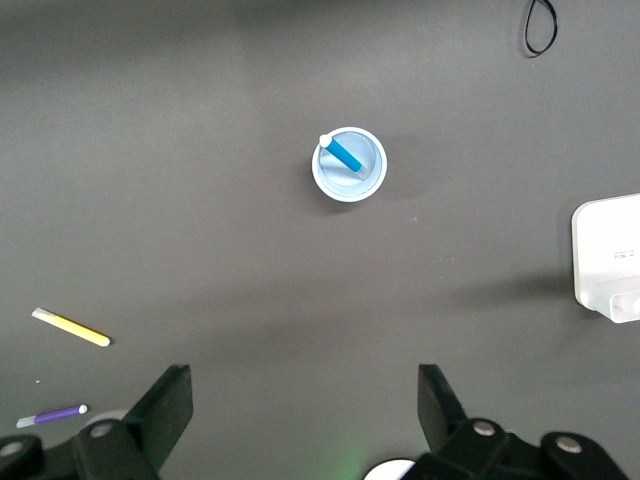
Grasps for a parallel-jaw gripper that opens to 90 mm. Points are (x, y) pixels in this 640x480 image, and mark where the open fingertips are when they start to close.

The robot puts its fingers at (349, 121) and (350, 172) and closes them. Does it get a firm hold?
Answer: Yes

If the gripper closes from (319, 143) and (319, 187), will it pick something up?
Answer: No

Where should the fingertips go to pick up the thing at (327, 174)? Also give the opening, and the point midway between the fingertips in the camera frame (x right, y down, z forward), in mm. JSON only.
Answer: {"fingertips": [[310, 177], [377, 193]], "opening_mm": 90, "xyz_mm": [28, -73, 505]}

